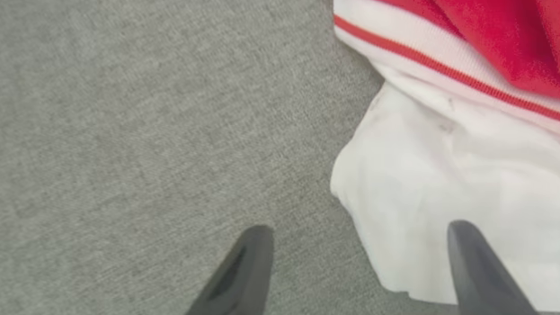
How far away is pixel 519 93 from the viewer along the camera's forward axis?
13.3cm

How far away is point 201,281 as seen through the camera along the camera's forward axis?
15.2 centimetres

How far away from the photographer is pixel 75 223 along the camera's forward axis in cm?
16.6

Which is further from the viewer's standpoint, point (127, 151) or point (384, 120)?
point (127, 151)

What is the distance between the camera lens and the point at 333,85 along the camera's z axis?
0.543ft

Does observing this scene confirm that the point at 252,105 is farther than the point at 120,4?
No

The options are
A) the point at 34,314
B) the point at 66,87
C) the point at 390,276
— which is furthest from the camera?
the point at 66,87

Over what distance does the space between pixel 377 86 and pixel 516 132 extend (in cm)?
5.3

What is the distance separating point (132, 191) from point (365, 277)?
0.280 ft

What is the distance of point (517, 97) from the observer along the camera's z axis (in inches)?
5.24

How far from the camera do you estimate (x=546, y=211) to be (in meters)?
0.124

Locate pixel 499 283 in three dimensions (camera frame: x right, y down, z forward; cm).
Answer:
(4.0, 2.3, 7.4)

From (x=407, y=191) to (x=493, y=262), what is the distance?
0.057 meters

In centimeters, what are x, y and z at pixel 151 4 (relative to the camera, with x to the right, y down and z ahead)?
(-4.8, -5.8, 19.2)

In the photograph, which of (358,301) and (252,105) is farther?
(252,105)

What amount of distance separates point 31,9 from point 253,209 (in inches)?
4.87

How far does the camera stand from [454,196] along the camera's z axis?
13.3cm

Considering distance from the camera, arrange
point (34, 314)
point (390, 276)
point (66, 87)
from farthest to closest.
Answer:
1. point (66, 87)
2. point (34, 314)
3. point (390, 276)

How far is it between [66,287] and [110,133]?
0.179 feet

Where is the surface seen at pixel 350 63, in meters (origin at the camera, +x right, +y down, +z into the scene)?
(0.026, -0.035, 0.167)

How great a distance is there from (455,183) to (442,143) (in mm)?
15

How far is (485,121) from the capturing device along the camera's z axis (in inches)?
5.33

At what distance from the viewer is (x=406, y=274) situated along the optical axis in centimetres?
13.5
